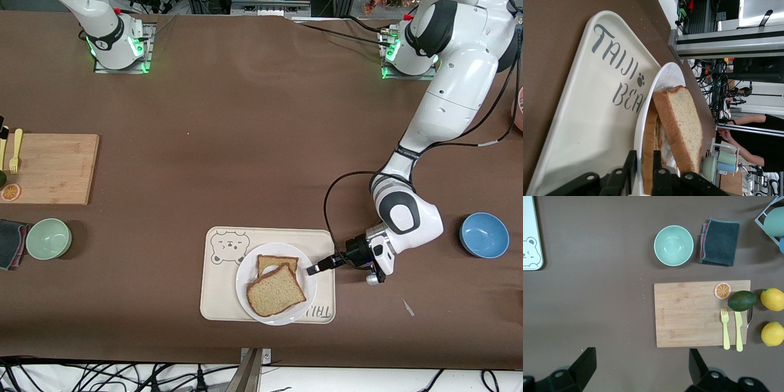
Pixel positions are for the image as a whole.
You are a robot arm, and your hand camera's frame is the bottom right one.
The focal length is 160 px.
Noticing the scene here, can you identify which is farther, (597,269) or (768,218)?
(597,269)

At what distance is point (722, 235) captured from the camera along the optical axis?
504mm

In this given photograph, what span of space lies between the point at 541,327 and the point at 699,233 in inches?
26.50

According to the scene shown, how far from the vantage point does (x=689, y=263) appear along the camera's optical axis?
0.540 m

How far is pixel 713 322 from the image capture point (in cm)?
56.2

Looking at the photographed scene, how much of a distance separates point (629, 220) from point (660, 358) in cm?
51.0

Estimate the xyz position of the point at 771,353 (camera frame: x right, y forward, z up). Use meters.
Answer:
(0.446, 0.593, -0.221)

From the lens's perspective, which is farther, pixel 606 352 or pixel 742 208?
pixel 606 352

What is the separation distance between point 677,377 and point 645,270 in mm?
434

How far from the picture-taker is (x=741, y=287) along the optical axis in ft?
1.758

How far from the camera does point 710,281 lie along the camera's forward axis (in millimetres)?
537

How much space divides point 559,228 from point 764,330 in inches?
31.20

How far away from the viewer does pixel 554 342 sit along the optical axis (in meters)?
0.610

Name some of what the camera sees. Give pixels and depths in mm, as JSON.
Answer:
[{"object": "green bowl", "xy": [673, 245], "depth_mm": 517}, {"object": "avocado", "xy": [742, 300], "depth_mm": 486}, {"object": "yellow fork", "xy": [725, 327], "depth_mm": 561}, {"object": "wooden cutting board", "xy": [701, 314], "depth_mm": 558}]

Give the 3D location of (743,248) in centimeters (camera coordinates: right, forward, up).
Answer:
(29.9, 52.6, 15.5)

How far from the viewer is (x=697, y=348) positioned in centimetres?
59.7

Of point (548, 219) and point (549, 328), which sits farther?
point (549, 328)

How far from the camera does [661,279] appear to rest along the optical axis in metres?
0.553
